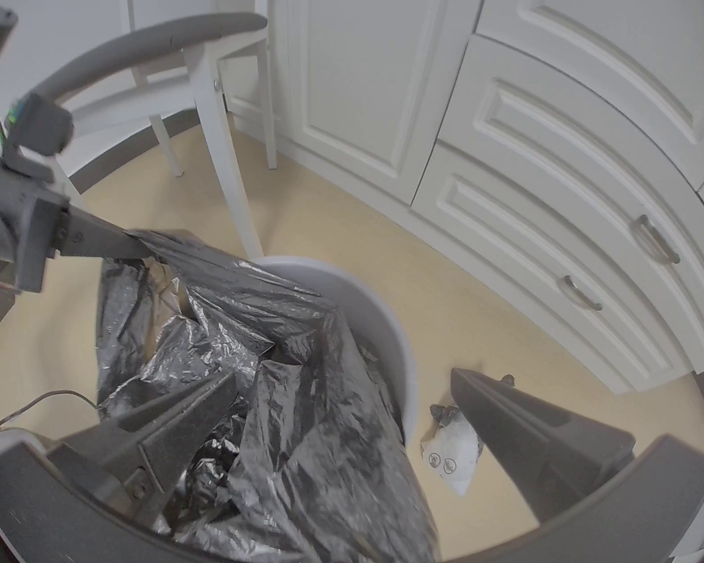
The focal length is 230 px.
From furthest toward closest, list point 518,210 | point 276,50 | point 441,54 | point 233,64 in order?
point 233,64, point 276,50, point 518,210, point 441,54

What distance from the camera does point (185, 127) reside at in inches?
29.28

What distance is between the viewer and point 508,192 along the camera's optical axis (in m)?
0.345

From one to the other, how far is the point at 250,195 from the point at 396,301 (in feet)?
1.594

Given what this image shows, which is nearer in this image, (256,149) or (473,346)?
(473,346)

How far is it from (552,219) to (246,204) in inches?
20.03

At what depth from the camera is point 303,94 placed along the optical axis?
0.460 meters

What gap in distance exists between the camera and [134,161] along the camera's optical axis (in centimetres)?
63.5

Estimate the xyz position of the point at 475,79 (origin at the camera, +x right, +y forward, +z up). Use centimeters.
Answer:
(18.6, 24.5, 28.6)

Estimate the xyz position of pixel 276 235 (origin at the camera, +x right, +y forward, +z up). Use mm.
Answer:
(-181, 538, 110)

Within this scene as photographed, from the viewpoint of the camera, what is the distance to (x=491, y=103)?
0.256 meters

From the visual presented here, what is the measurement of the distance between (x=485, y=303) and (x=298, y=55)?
0.720 metres

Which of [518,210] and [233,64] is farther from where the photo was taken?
[233,64]

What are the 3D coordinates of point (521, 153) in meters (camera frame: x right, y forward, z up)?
(0.261, 0.281, 0.187)

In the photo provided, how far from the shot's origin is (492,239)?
0.431m

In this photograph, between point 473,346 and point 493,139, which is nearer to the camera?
point 493,139

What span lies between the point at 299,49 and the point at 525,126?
0.487 metres

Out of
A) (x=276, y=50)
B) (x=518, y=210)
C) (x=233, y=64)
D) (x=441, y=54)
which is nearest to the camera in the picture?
(x=441, y=54)

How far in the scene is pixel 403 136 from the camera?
399mm

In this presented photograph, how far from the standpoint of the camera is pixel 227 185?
0.284 meters

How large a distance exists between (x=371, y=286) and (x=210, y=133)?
399 mm

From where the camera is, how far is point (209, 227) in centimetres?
52.5

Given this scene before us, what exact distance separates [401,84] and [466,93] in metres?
0.120
